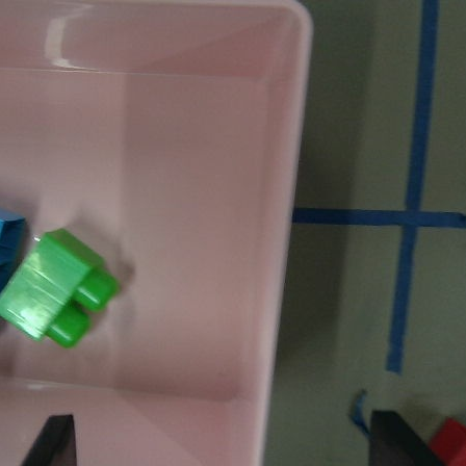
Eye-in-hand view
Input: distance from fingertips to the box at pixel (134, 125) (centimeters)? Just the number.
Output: 22.0
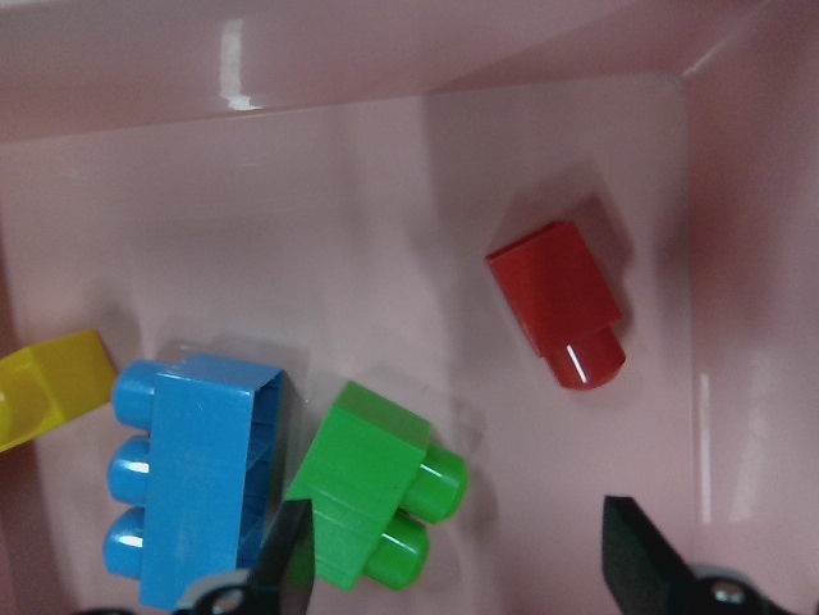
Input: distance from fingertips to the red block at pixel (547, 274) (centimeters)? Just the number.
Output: 9.3
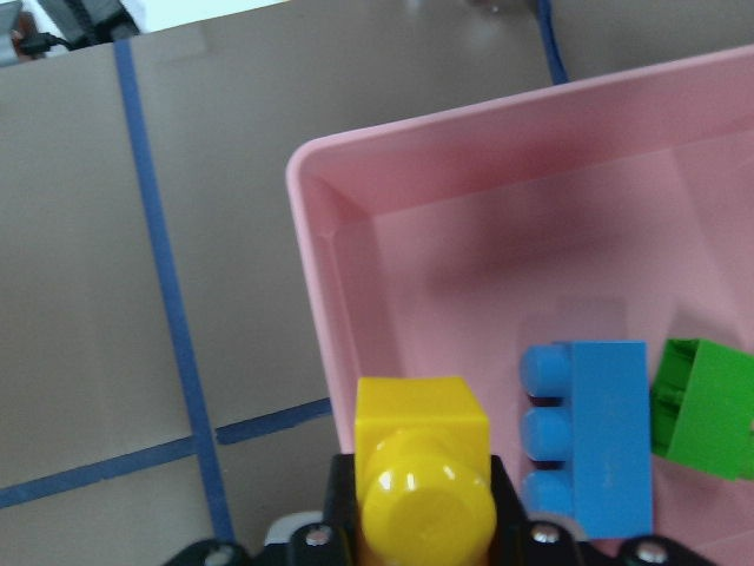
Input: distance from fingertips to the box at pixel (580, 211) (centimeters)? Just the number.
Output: 21.1
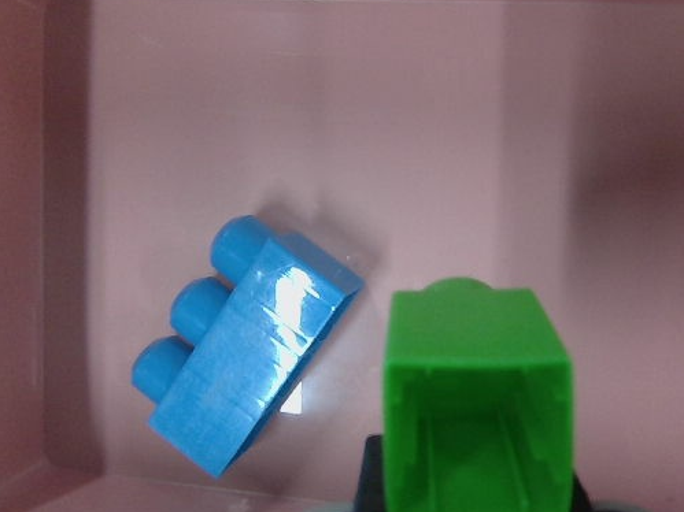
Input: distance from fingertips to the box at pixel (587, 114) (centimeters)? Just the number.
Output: 16.0
